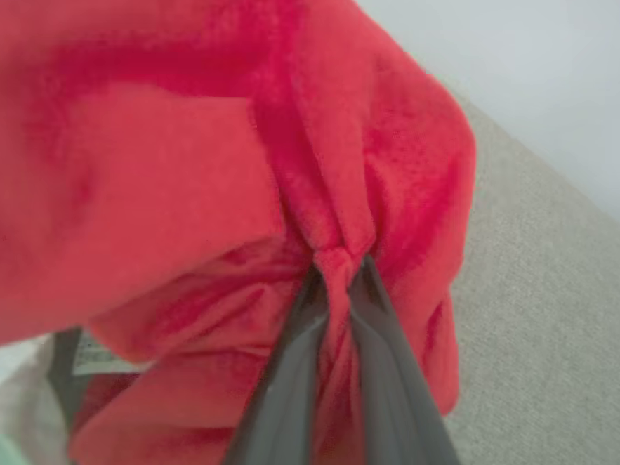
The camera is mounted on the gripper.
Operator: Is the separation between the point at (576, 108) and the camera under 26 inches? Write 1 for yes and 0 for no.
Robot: 1
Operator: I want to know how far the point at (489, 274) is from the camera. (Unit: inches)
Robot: 7.4 inches
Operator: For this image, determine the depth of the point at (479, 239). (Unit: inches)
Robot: 7.9 inches
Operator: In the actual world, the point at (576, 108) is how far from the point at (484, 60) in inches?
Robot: 3.9 inches
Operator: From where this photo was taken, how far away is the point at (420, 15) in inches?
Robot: 12.5 inches
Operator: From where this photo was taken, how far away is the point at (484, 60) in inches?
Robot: 12.5 inches
